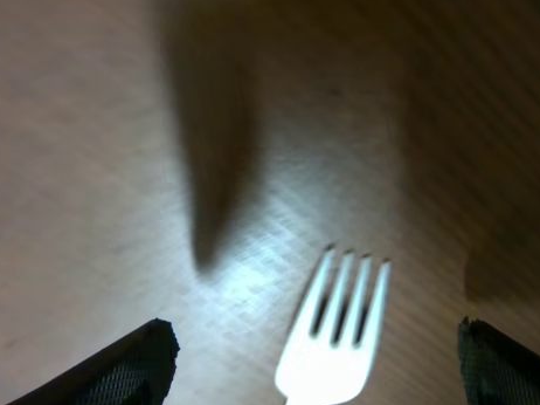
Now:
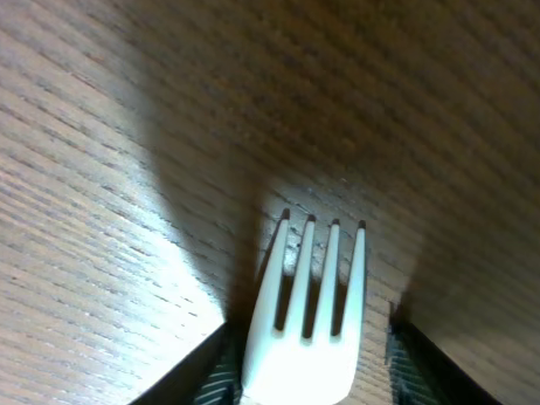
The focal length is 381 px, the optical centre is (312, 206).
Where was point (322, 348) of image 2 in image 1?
[342, 353]
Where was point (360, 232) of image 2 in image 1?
[385, 265]
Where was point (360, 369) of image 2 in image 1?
[368, 377]
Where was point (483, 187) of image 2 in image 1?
[478, 240]
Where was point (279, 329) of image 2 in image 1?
[313, 334]
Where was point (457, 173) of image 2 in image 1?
[459, 228]
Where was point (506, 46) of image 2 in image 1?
[500, 144]
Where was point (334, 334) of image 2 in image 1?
[356, 341]
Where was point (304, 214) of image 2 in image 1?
[342, 247]
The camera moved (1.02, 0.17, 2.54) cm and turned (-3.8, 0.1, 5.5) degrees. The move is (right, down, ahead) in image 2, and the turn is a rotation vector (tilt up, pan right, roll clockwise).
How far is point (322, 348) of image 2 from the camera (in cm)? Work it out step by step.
In image 1: (342, 353)
Lens distortion: small
Without the rotation = (342, 353) rotated by (3.8, -0.1, -5.5) degrees = (353, 321)
Disparity in x = 353 - 322 = 31 px
Pixels from centre = 353 - 312 = 41 px
Depth = (focal length * move right - pixels from centre * move ahead) / disparity = (381 * 1.02 - 41 * 2.54) / 31 = (388.62 - 104.14) / 31 = 284.48 / 31 = 9.2 cm
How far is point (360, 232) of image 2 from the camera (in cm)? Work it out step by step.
In image 1: (385, 265)
Lens distortion: small
Without the rotation = (385, 265) rotated by (3.8, -0.1, -5.5) degrees = (388, 232)
Disparity in x = 388 - 360 = 28 px
Pixels from centre = 388 - 312 = 76 px
Depth = (focal length * move right - pixels from centre * move ahead) / disparity = (381 * 1.02 - 76 * 2.54) / 28 = (388.62 - 193.04) / 28 = 195.58 / 28 = 7.0 cm
